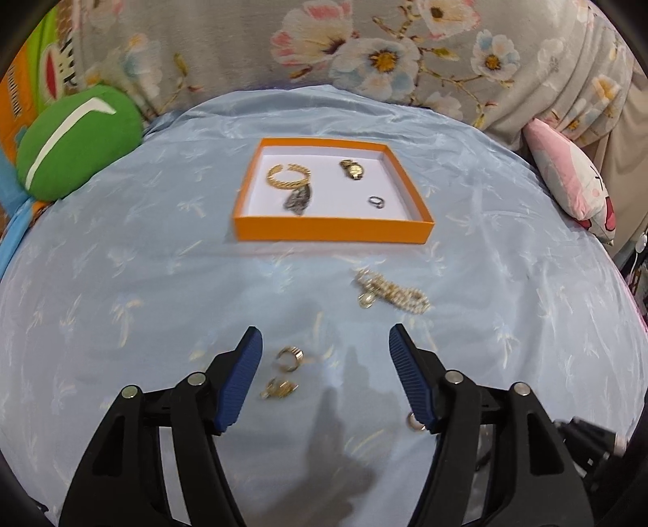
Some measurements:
Tell me how far into the scene the spot at x=252, y=268 sits, measured from the camera. Use millimeters. Answer in a sentence.
=> The distance between the camera and the spot at x=252, y=268 comes out to 220 millimeters.
From the camera's point of view, which is nearer: the spot at x=509, y=364 or the spot at x=481, y=302? Answer in a sentence.
=> Out of the spot at x=509, y=364 and the spot at x=481, y=302, closest to the camera is the spot at x=509, y=364.
Quick one: depth of the spot at x=508, y=294? Use millimeters. Answer in a sentence.
=> The distance between the camera and the spot at x=508, y=294 comes out to 224 millimeters.
Estimate the camera's range to the spot at x=376, y=267. Use millimeters. Answer in a sentence.
=> The picture puts the spot at x=376, y=267 at a depth of 233 millimeters.
Would the spot at x=172, y=193 be more than 480 millimeters from the camera in this shot? Write 1 for yes and 0 for no.
=> 0
